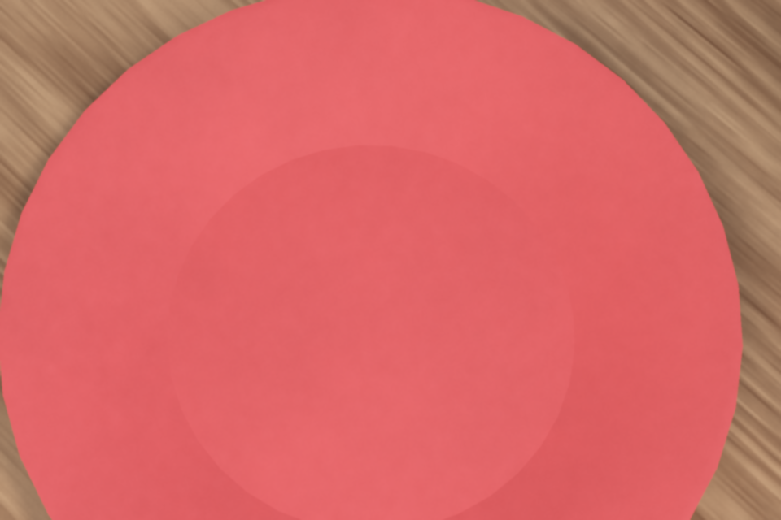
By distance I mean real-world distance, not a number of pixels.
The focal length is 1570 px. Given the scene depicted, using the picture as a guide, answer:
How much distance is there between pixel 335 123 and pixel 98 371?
0.104m

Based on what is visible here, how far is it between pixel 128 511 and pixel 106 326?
56mm

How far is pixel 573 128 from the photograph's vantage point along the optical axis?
0.468 metres

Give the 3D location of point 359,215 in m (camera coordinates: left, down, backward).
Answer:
(0.009, -0.013, -0.468)

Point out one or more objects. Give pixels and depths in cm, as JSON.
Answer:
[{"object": "plate", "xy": [370, 282], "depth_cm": 46.0}]

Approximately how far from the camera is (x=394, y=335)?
0.455 metres

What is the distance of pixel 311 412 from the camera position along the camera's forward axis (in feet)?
1.463

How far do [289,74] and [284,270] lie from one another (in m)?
0.061

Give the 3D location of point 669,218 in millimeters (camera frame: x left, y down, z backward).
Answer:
(-81, -12, -454)

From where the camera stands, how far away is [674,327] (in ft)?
1.461

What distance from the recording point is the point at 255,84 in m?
0.472

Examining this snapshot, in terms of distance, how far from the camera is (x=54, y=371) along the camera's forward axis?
1.425 feet

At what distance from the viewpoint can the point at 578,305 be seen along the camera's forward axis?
459 millimetres

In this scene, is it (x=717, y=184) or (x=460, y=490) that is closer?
(x=460, y=490)

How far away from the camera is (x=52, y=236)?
17.58 inches

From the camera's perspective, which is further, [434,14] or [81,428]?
[434,14]

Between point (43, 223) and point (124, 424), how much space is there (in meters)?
0.062

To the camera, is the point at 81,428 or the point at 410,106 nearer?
the point at 81,428
